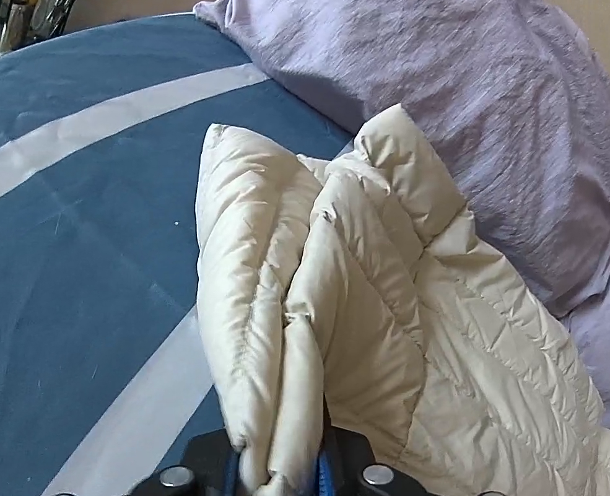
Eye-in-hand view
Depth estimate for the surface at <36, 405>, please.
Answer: Depth: 0.098 m.
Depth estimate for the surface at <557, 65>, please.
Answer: Depth: 0.310 m.
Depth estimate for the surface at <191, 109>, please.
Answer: Depth: 0.243 m.
